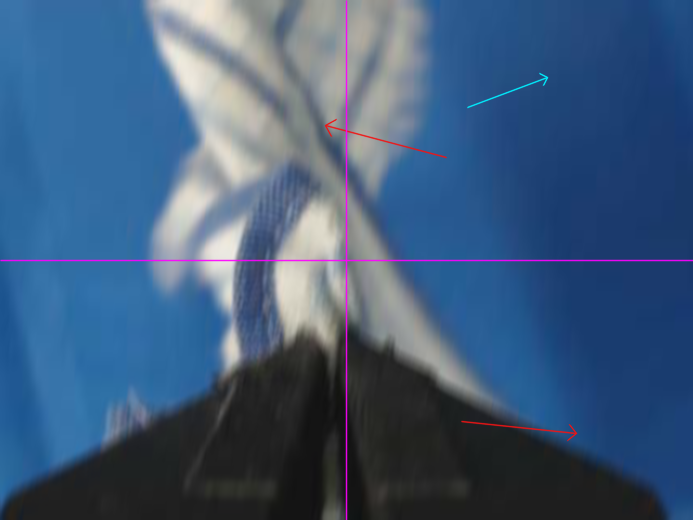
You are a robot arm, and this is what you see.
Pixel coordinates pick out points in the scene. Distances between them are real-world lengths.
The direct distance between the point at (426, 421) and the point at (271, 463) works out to 0.8 inches.
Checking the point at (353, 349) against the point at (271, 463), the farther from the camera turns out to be the point at (353, 349).
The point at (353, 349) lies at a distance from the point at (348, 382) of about 0.7 inches.
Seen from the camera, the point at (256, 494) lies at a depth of 3.5 inches.
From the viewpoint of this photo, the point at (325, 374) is 5.5 inches away.
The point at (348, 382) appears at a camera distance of 5.0 inches.
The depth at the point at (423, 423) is 4.3 inches.
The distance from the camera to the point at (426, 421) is 4.3 inches.
